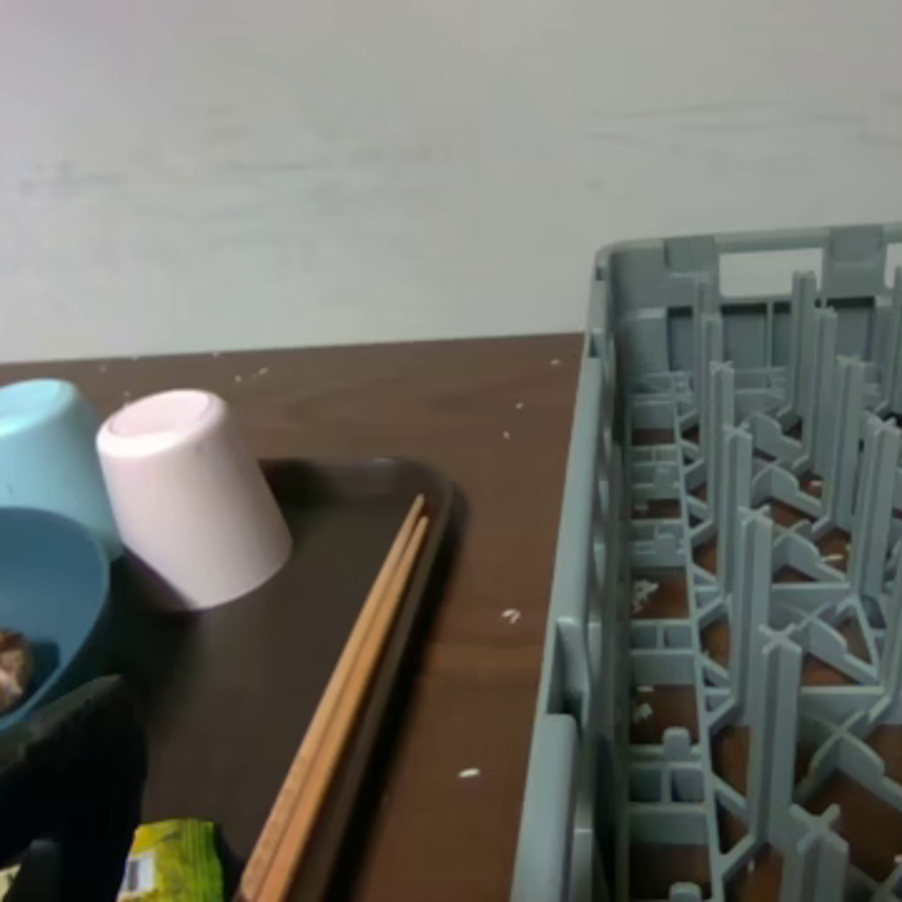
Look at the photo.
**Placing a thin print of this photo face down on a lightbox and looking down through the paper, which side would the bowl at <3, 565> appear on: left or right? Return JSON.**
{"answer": "right"}

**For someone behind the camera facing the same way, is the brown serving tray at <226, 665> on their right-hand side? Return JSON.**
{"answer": "no"}

